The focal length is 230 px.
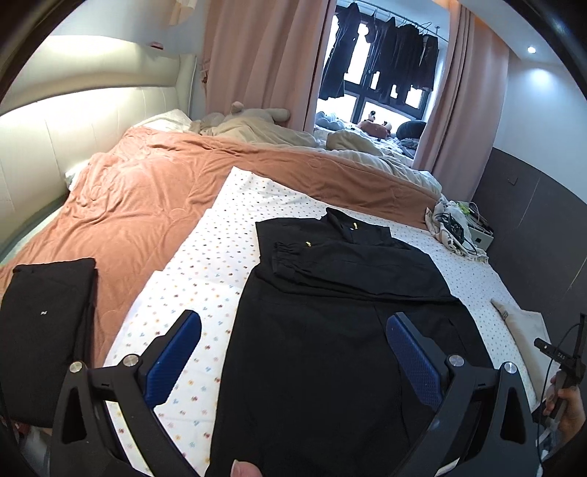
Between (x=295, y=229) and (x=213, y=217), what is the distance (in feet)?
0.751

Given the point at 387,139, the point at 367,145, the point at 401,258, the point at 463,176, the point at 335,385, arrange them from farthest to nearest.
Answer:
1. the point at 387,139
2. the point at 463,176
3. the point at 367,145
4. the point at 401,258
5. the point at 335,385

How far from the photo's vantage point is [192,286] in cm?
38.9

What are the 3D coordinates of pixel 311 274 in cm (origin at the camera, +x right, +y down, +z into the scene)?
(4.1, 5.3, 46.6)

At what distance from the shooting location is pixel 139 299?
1.059ft

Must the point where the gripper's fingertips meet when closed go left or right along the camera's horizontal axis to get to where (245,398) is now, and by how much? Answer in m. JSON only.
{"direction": "left", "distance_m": 0.059}

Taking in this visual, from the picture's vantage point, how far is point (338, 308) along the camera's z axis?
0.417m

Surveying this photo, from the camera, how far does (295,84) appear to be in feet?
4.072

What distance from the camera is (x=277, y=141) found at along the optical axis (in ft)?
3.422

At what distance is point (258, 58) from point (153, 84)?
706mm

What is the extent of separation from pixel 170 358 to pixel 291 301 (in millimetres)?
342

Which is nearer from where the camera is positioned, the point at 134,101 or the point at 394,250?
the point at 394,250

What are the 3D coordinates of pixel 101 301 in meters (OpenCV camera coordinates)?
(-0.340, 0.095, 0.290)

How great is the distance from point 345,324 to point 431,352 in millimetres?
331

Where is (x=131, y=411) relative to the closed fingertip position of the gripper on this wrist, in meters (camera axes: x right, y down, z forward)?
(-0.045, 0.011, -0.092)

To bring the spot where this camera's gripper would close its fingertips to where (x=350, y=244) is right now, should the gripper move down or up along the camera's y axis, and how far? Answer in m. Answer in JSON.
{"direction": "up", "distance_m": 0.046}

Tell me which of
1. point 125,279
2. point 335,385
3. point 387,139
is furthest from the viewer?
point 387,139

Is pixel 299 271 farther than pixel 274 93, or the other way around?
pixel 274 93

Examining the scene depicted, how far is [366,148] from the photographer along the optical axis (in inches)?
44.09

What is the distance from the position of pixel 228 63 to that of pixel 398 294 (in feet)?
5.454

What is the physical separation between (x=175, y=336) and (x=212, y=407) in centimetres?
22.6

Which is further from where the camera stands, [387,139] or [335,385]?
[387,139]

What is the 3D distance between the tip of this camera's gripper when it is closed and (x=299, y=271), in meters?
0.336

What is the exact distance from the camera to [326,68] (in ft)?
4.712

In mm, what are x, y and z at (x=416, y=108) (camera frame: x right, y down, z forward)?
(1466, -1645, 1975)

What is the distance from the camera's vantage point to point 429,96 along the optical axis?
1817 mm

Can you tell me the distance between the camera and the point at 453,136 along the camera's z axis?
1243mm
